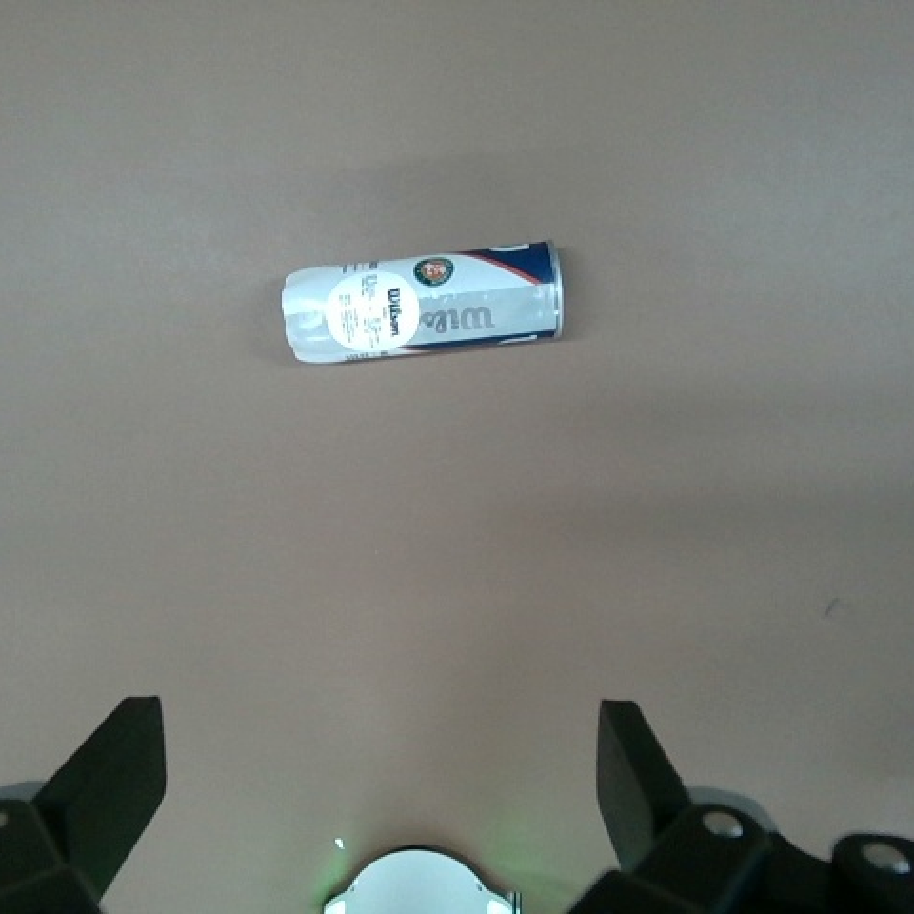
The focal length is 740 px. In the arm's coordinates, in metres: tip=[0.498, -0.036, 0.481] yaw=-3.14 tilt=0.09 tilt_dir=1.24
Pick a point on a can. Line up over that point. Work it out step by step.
Can: pixel (423, 309)
Where the gripper would land: (431, 440)
Offset right in the image ≈ -0.003 m
Offset up in the image ≈ 0.110 m
Image right, in the arm's axes = (cos(yaw), sin(yaw)) = (cos(-3.14), sin(-3.14)) = (-1.000, -0.002)
Image up, in the arm's axes = (-sin(yaw), cos(yaw)) = (0.002, -1.000)
Move = offset right · image right + offset up · image up = -0.003 · (-1.000, -0.002) + 0.110 · (0.002, -1.000) = (0.003, -0.110) m
Target = tip + move = (0.498, -0.036) + (0.003, -0.110) = (0.501, -0.146) m
Distance to move = √(0.003² + (-0.110)²) = 0.110 m
Lined up before moving (within 0.02 m)? 0.110 ≥ 0.02, so no
